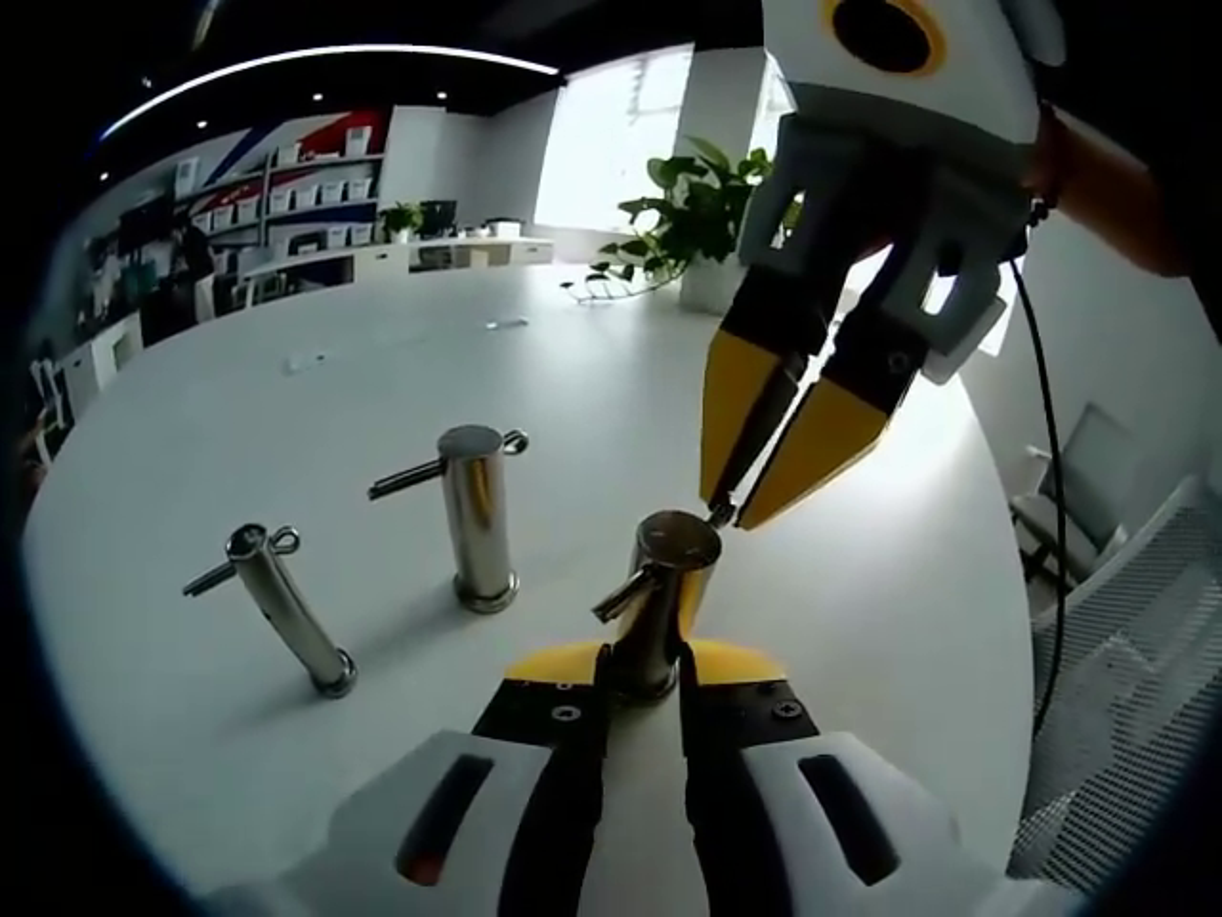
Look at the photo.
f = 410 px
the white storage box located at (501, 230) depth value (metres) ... 3.15
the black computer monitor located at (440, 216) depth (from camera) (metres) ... 2.78
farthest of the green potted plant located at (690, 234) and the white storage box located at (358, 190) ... white storage box
